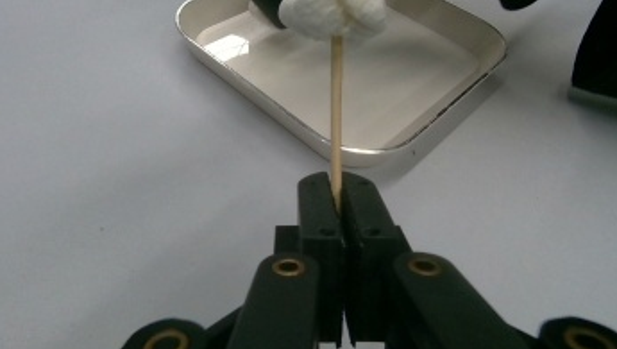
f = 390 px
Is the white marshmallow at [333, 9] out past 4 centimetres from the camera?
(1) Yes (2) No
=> 1
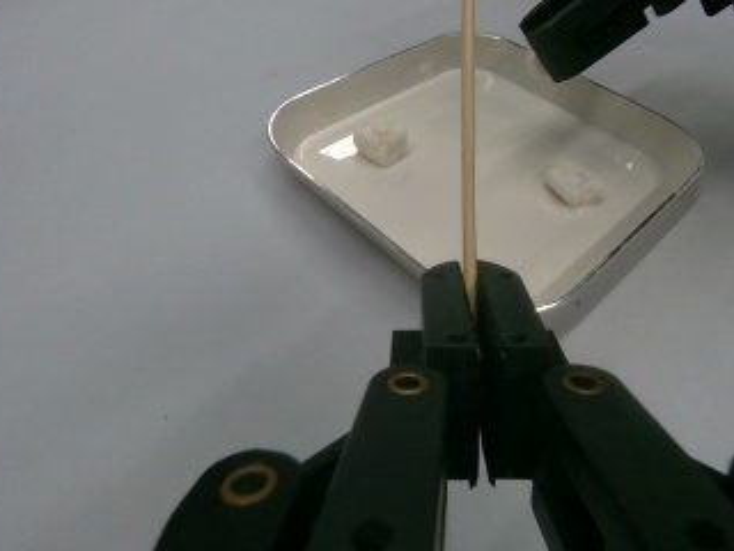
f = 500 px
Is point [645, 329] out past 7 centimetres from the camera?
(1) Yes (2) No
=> 1
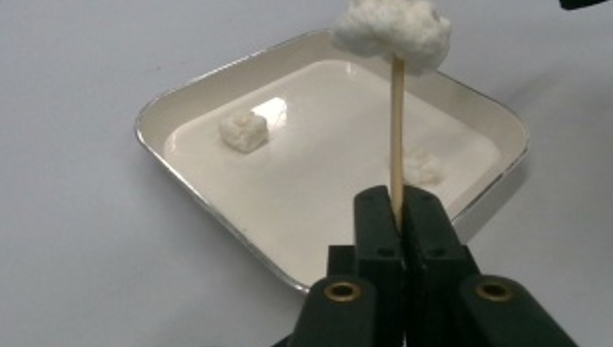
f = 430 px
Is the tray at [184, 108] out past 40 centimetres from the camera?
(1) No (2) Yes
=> 1
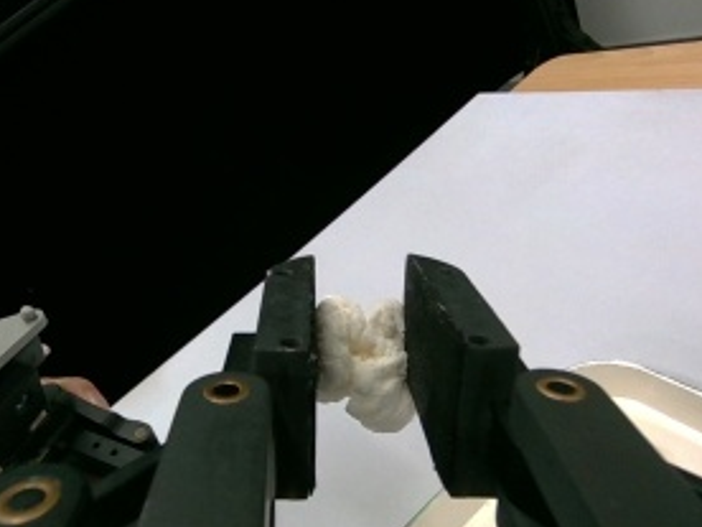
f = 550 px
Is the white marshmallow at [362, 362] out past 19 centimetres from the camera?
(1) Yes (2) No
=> 2
